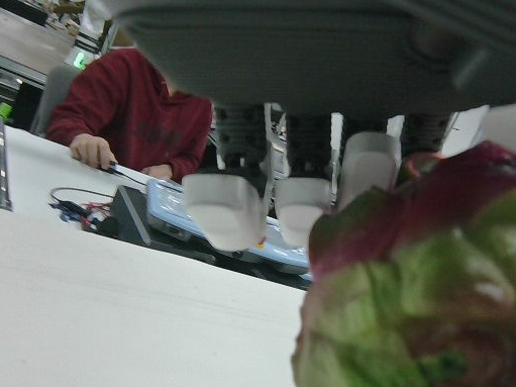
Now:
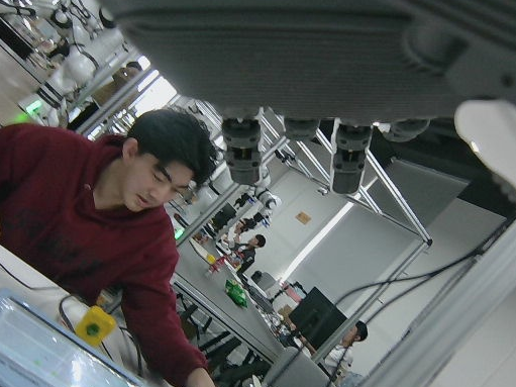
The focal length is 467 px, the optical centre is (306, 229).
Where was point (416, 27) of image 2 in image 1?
on the gripper
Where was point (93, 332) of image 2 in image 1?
hidden
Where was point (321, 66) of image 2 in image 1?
on the gripper
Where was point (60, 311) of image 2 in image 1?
hidden
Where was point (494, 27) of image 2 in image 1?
on the gripper
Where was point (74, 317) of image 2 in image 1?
hidden
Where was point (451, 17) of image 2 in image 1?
on the gripper
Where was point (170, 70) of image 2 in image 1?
on the gripper
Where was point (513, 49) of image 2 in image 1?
on the gripper
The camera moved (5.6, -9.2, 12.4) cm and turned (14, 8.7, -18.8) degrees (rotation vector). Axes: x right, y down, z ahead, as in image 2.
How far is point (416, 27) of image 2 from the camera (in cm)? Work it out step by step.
Match in image 1: it moves with the camera, so can't triangulate
Depth ≈ 8.1 cm
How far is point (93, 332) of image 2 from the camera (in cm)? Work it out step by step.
Match in image 1: hidden, so can't triangulate
Depth ≈ 103.7 cm
